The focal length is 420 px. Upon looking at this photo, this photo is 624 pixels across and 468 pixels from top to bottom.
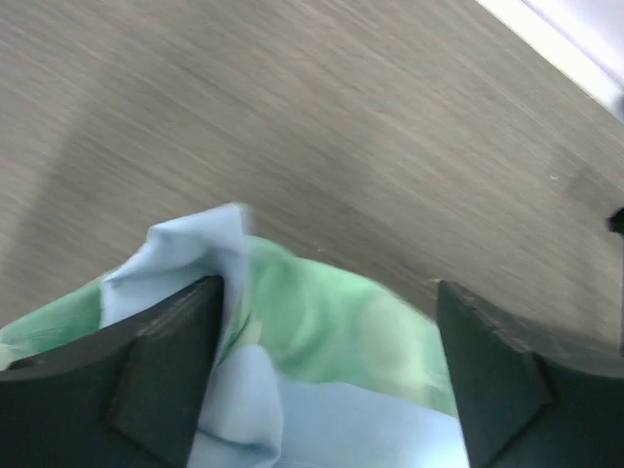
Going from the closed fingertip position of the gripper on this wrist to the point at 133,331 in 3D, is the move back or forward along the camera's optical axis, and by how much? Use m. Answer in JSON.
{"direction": "back", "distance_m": 0.054}

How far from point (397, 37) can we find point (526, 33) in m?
0.108

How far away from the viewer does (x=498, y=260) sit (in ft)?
1.171

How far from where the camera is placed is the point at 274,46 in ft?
1.012

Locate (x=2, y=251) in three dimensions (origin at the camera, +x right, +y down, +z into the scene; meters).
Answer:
(-0.223, 0.012, 0.313)

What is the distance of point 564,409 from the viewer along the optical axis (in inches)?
2.55

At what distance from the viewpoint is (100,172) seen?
31.1cm

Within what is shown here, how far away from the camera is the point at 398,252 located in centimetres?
34.6

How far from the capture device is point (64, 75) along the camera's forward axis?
0.298 metres

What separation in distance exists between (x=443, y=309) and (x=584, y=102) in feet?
1.004

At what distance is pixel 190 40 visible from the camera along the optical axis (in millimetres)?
302

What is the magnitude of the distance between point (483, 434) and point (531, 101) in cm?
31.5

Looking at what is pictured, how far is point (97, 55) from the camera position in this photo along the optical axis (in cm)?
29.8

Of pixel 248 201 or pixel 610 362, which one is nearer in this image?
pixel 610 362

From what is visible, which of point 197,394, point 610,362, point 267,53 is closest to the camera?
point 610,362

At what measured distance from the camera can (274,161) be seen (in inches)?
12.70

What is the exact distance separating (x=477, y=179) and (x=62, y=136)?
0.315 metres

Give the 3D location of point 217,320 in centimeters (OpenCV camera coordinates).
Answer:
(-3.2, 3.0, 14.6)

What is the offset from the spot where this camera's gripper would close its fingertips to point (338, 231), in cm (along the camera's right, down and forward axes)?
(1.6, -2.1, 18.8)

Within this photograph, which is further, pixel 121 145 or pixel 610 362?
pixel 121 145

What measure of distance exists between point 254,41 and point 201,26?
38 millimetres

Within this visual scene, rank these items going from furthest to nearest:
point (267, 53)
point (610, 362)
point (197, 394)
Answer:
point (267, 53) → point (197, 394) → point (610, 362)

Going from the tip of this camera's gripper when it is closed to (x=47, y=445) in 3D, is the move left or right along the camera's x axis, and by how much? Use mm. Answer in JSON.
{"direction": "left", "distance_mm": 44}

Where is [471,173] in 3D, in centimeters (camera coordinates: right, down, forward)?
(13.2, -5.0, 34.1)

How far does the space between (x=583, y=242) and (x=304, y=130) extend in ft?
0.874

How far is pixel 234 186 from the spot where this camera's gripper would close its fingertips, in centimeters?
19.3
